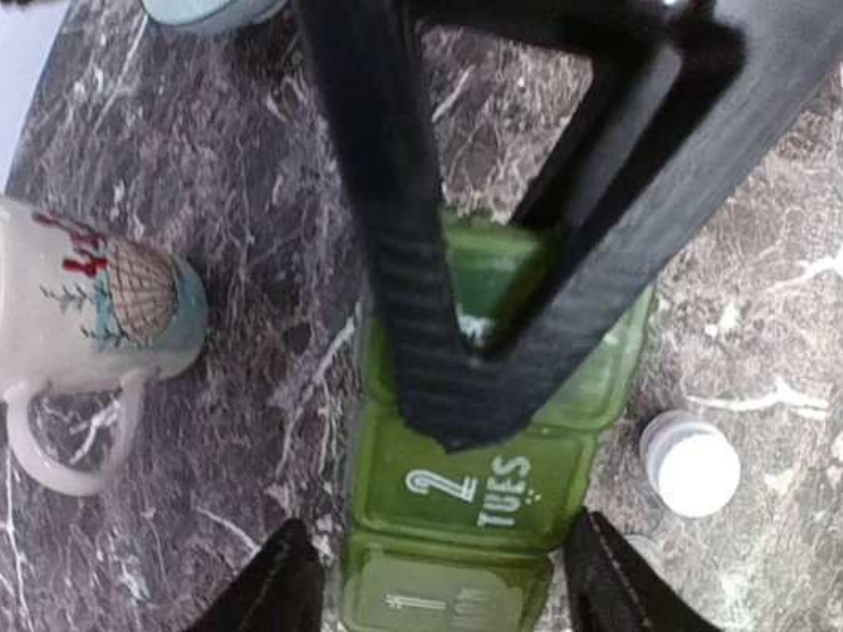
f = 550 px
Camera distance of the mug near (56, 306)? No need to be exact. Don't use digits.
Answer:
Eighteen centimetres.
Relative to the gripper, is the mug near (56, 306) on the left? (Y/N)
Answer:
Y.
